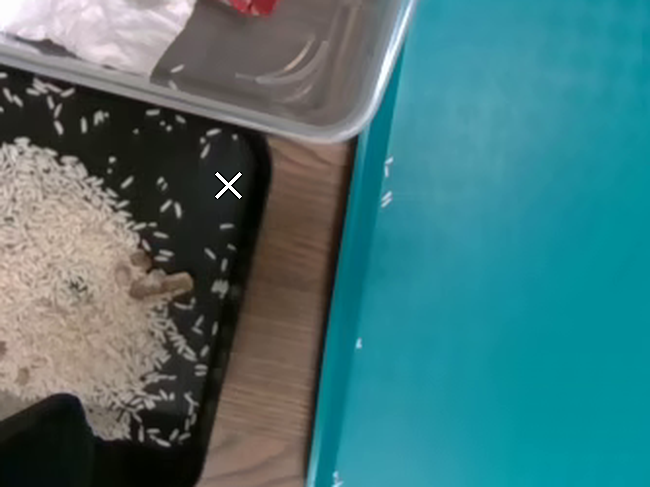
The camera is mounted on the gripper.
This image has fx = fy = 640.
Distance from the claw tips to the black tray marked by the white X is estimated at 9.2 inches.
